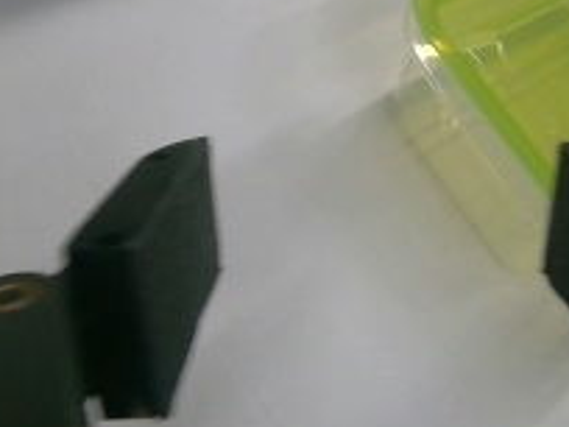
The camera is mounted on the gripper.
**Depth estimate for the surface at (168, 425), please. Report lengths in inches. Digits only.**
5.9

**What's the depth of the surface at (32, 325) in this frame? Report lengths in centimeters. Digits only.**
7.2

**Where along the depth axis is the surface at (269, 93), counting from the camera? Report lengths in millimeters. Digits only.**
198

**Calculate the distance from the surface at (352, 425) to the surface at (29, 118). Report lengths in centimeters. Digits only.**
12.2

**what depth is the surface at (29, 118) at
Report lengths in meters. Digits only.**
0.173

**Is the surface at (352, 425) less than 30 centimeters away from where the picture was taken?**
yes

